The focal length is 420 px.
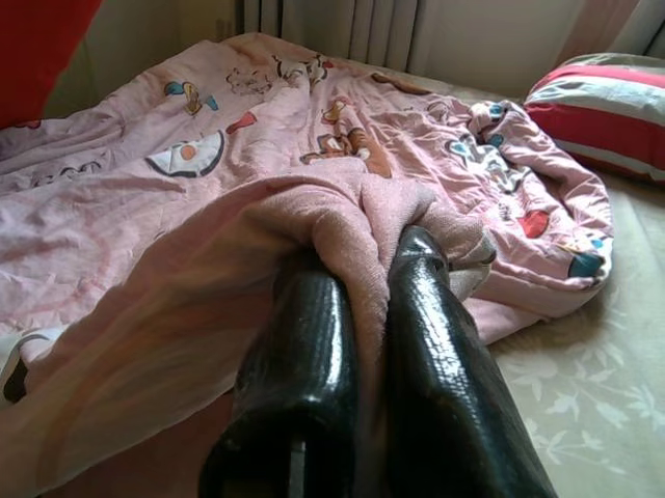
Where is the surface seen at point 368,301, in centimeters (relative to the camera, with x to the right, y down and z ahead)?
(0.6, 0.8, 6.2)

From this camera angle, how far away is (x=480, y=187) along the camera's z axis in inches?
29.68

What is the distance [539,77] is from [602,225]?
0.82 m

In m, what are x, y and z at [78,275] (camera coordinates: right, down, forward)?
(-0.292, 0.035, 0.482)

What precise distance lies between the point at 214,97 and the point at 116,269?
531mm

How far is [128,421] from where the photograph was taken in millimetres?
149

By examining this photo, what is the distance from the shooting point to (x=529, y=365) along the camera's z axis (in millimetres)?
483

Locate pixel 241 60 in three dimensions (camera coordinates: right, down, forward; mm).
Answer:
(-224, -478, 1063)

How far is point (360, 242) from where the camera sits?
68 mm

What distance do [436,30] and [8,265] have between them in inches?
49.63

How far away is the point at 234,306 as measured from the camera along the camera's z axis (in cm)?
11.1

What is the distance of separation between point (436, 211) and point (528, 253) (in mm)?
492

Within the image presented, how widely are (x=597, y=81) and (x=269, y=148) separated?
2.327 feet

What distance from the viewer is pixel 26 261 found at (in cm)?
48.2

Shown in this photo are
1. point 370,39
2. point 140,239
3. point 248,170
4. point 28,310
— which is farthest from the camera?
point 370,39

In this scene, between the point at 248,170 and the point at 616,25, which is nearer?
the point at 248,170

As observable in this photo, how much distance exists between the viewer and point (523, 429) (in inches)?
2.25

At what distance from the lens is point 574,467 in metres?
0.39

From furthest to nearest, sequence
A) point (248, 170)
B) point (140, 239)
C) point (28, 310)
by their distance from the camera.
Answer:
point (248, 170) → point (140, 239) → point (28, 310)

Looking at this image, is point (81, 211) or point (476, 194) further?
point (476, 194)

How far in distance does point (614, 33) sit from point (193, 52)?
1.08 metres

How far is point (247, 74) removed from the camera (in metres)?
1.02

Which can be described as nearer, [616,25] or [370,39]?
[616,25]
